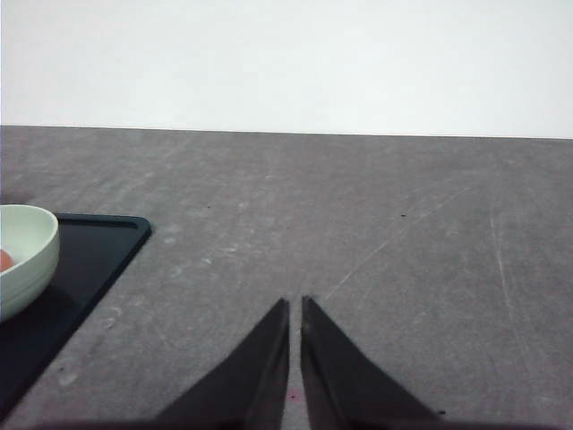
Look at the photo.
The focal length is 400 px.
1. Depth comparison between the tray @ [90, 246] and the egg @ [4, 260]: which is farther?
the tray
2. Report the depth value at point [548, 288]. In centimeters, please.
about 34.5 cm
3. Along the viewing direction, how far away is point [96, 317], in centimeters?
about 31.8 cm
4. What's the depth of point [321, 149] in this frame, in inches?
about 25.6 in
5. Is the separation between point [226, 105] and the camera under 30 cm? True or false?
false
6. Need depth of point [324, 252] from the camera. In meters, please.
about 0.396 m
